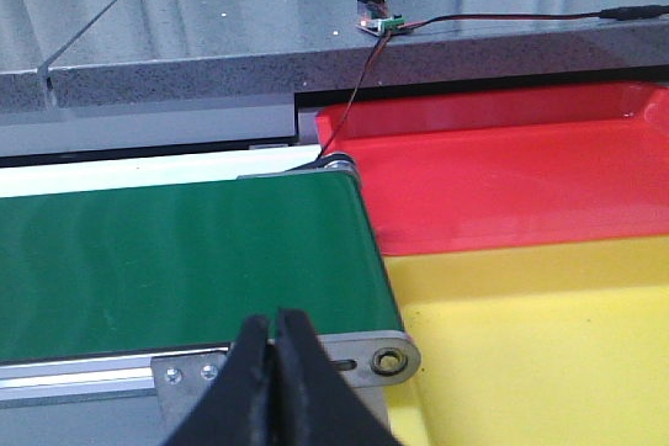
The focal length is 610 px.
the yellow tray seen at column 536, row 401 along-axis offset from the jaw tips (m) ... 0.152
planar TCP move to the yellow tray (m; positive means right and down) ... (0.128, 0.131)
